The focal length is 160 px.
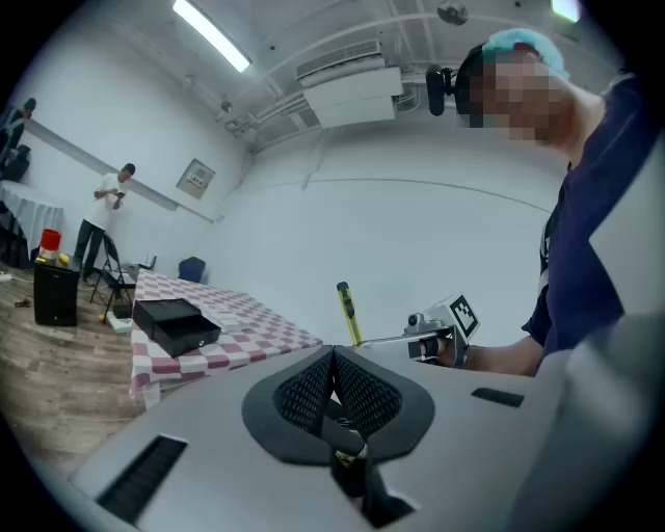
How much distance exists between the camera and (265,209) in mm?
1784

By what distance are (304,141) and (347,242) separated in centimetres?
188.4

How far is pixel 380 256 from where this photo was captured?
1.074 m

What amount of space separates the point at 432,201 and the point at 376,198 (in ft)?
1.457

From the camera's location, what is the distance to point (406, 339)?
16.8cm

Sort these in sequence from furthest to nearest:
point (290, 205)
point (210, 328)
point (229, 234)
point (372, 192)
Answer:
1. point (229, 234)
2. point (290, 205)
3. point (372, 192)
4. point (210, 328)

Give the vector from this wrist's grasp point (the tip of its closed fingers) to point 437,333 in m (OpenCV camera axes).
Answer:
(0.130, 0.033, 0.061)

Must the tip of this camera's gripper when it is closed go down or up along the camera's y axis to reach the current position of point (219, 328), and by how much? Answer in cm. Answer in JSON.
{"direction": "down", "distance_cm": 19.8}

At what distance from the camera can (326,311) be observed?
1123 millimetres

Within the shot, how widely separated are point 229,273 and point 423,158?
2445mm

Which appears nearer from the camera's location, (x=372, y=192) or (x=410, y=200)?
(x=410, y=200)

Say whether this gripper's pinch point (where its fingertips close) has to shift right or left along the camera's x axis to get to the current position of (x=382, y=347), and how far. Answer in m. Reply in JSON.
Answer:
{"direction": "right", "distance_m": 0.052}

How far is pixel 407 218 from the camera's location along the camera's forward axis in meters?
1.065

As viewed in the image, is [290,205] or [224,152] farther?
[224,152]

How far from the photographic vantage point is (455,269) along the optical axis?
2.774ft

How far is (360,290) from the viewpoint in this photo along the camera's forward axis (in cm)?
106.8

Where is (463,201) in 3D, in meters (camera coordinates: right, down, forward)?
(0.991, -0.489, 0.917)

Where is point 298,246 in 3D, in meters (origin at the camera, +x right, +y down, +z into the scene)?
(-0.295, -0.176, 1.392)

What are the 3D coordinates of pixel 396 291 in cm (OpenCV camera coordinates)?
(42.2, 16.4, 96.9)

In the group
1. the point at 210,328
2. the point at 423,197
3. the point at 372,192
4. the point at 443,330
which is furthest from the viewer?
the point at 372,192

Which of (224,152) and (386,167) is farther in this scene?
(224,152)

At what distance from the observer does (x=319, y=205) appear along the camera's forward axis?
143.7 centimetres

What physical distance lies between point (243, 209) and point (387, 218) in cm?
197.5

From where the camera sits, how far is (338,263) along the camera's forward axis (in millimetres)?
1191

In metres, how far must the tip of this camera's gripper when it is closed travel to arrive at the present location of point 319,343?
1.019

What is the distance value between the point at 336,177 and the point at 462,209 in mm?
1176

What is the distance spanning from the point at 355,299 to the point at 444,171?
1.287m
